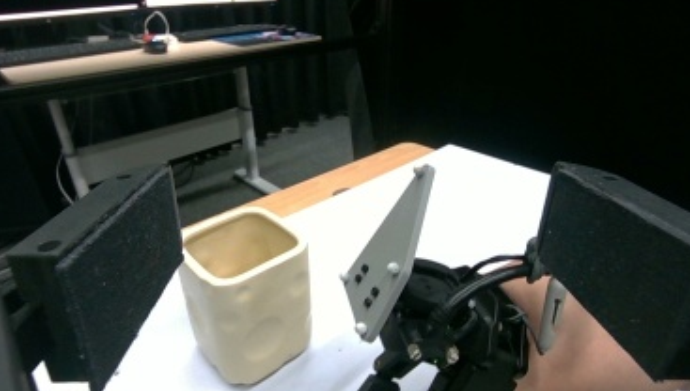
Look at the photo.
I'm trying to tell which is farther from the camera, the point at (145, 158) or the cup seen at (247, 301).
The point at (145, 158) is more distant.
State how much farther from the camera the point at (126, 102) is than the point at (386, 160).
110 centimeters.
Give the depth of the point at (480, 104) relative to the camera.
Somewhere near 132 centimeters.
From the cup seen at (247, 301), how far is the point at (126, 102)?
Best guess: 190 centimeters.
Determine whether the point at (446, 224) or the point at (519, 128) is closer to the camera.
Looks like the point at (446, 224).
